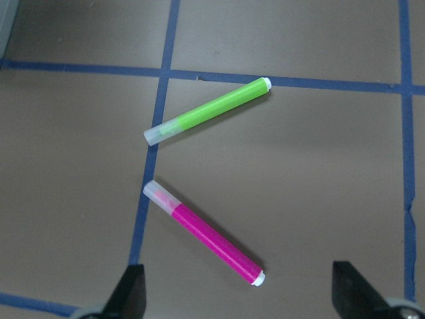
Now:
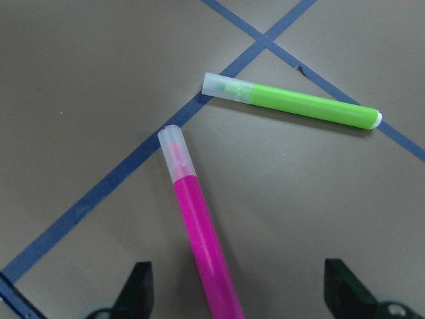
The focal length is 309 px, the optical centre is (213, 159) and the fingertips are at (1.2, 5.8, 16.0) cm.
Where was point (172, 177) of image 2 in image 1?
[168, 212]
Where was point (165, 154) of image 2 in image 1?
[155, 202]
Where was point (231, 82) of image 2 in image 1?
[162, 127]
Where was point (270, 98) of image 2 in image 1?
[193, 119]
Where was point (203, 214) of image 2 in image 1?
[200, 225]
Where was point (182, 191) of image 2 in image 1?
[179, 218]
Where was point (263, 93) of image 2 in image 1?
[187, 120]
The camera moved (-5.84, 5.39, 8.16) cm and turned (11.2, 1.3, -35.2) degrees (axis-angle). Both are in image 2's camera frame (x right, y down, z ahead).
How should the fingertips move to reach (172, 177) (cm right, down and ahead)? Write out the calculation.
Match in image 1: (168, 212)
Lens distortion: small
Without the rotation = (168, 212) rotated by (-11.2, -1.3, 35.2) degrees = (117, 233)
Shift in y = 233 - 177 = 56 px
Pixels from centre = 233 - 159 = 74 px
Depth = (focal length * move down - pixels from centre * move ahead) / shift = (309 * 5.39 - 74 * 8.16) / 56 = (1665.51 - 603.84) / 56 = 1061.67 / 56 = 19.0 cm
Right of the camera = (x - centre x) * depth / focal length = (172 - 213) * 19.0 / 309 = -2.5 cm
Down from the camera = (y - centre y) * depth / focal length = (177 - 159) * 19.0 / 309 = 1.1 cm
From the fingertips = (right, down, depth) - fingertips = (-2.5, 1.1, 19.0) - (1.2, 5.8, 16.0) = (-3.7, -4.7, 3.0) cm
If I closed now, would that point be between the fingertips? no
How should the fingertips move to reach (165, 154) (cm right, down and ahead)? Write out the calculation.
Match in image 1: (155, 202)
Lens distortion: small
Without the rotation = (155, 202) rotated by (-11.2, -1.3, 35.2) degrees = (113, 216)
Shift in y = 216 - 154 = 62 px
Pixels from centre = 216 - 159 = 57 px
Depth = (focal length * move down - pixels from centre * move ahead) / shift = (309 * 5.39 - 57 * 8.16) / 62 = (1665.51 - 465.12) / 62 = 1200.39 / 62 = 19.4 cm
Right of the camera = (x - centre x) * depth / focal length = (165 - 213) * 19.4 / 309 = -3.0 cm
Down from the camera = (y - centre y) * depth / focal length = (154 - 159) * 19.4 / 309 = -0.3 cm
From the fingertips = (right, down, depth) - fingertips = (-3.0, -0.3, 19.4) - (1.2, 5.8, 16.0) = (-4.2, -6.1, 3.4) cm
If I closed now, would that point be between the fingertips? no
